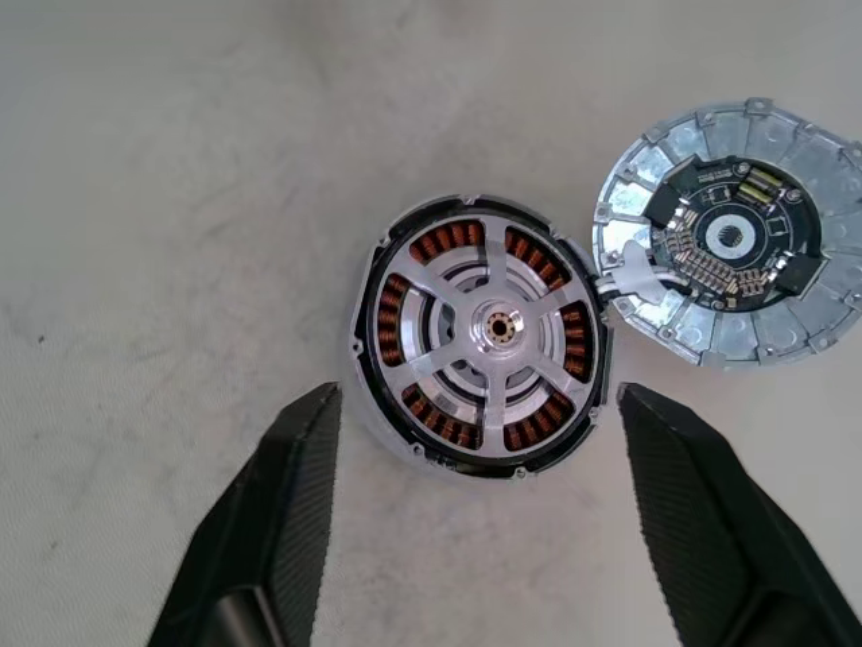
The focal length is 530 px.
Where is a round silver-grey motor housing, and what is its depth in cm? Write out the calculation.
Pixel: (729, 219)
Opposite edges: (727, 103), (727, 365)
Size in the image = 365 − 103 = 262 px
True size ≈ 8.7 cm
Distance = focal length × true size ÷ size in the image = 530 × 8.7 ÷ 262 = 17.6 cm
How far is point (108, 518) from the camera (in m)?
0.143
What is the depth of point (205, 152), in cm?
17.7
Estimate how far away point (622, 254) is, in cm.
17.9
